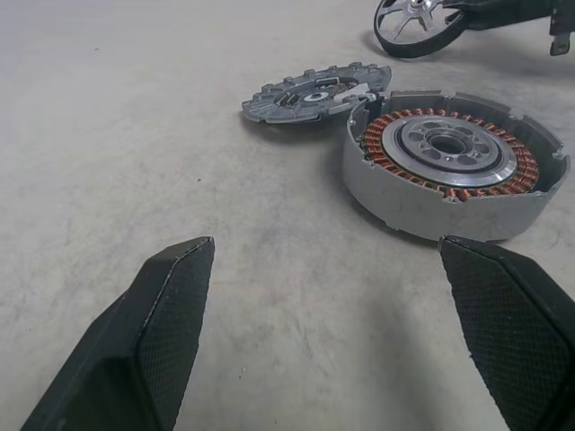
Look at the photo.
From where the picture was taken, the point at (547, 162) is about 144 mm away.
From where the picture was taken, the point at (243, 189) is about 164 mm away.
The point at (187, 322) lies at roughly 81 mm from the camera.
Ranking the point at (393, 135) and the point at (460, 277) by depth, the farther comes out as the point at (393, 135).
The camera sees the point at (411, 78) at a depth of 253 mm.
